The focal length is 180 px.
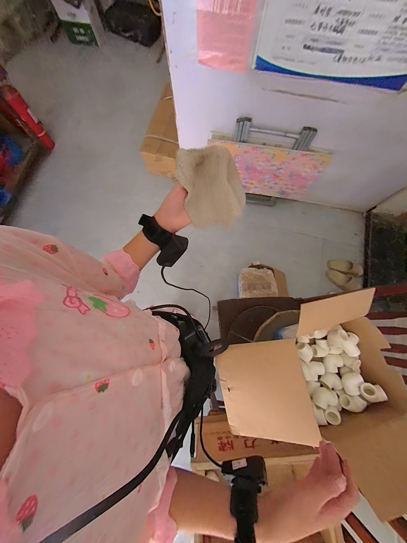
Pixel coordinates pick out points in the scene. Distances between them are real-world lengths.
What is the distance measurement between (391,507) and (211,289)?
1006 millimetres

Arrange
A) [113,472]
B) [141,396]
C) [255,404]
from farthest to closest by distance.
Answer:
1. [255,404]
2. [141,396]
3. [113,472]

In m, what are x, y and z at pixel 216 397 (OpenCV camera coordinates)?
(0.072, 0.688, 1.000)

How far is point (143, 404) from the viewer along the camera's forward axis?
195mm

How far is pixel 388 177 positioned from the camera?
105.9 cm

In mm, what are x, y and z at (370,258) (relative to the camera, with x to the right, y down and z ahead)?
(1160, -89, 1271)

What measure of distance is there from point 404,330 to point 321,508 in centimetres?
55.2

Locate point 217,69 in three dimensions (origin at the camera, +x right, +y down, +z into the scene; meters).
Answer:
(0.060, -0.835, 0.757)

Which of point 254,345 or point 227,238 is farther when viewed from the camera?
point 227,238

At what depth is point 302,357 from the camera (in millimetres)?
519

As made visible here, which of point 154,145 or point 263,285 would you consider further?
point 154,145

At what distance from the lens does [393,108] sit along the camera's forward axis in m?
0.761

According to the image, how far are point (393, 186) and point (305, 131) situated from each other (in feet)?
2.291

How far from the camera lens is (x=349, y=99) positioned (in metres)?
0.748

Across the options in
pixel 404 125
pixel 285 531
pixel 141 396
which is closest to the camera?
pixel 141 396

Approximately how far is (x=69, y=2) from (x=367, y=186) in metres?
2.405

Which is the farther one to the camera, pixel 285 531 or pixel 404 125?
pixel 404 125

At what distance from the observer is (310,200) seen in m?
1.348

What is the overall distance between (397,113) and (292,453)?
1349mm

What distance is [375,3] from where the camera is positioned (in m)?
0.519

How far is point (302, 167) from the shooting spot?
1.047m

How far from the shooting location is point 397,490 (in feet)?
1.072

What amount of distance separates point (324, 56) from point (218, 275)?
1.062 metres
